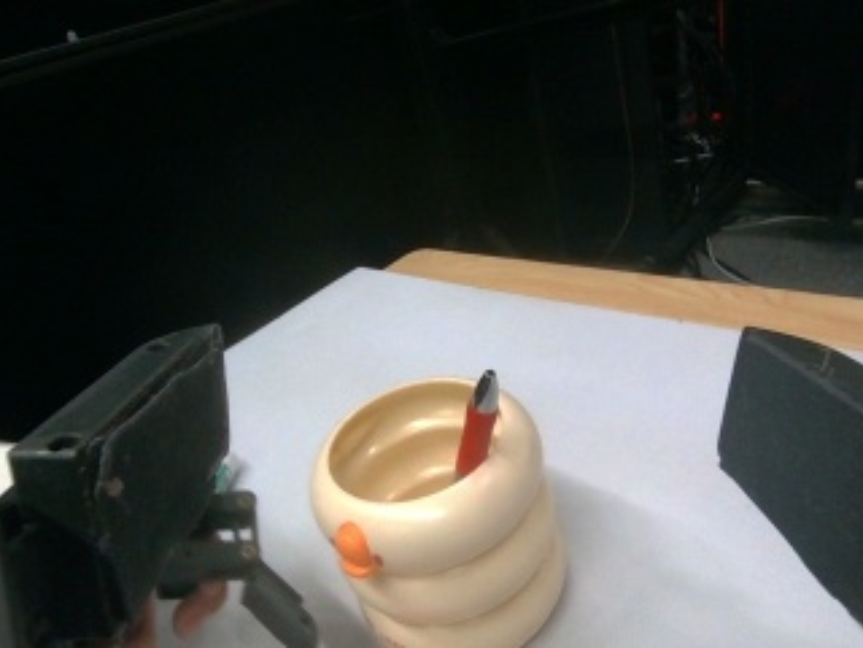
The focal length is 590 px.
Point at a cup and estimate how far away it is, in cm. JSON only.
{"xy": [446, 541], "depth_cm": 21.6}
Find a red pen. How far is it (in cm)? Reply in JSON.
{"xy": [484, 398], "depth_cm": 20.7}
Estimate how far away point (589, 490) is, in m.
0.328
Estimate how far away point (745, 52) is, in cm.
175.0
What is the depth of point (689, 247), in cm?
175.8
